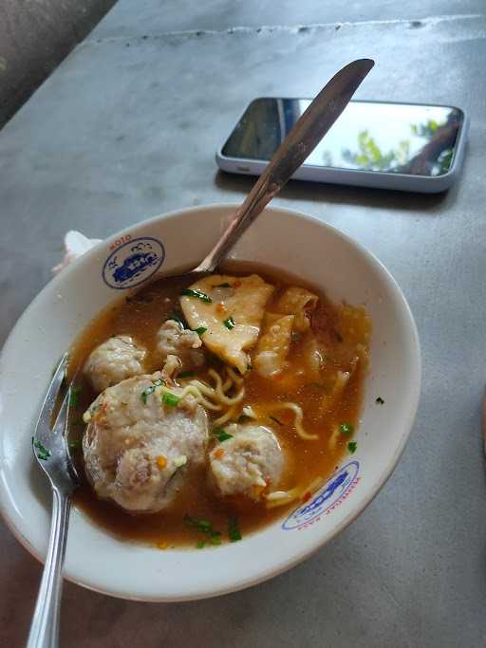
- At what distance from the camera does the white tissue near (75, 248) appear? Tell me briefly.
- About 534 mm from the camera.
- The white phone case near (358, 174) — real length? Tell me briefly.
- That's around 144 mm.
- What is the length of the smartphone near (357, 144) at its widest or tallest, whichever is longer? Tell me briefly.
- My estimate is 147 mm.
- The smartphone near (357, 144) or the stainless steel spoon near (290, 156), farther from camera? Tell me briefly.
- Farther: the smartphone
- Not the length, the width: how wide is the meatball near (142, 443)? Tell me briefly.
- I'd estimate 57 mm.
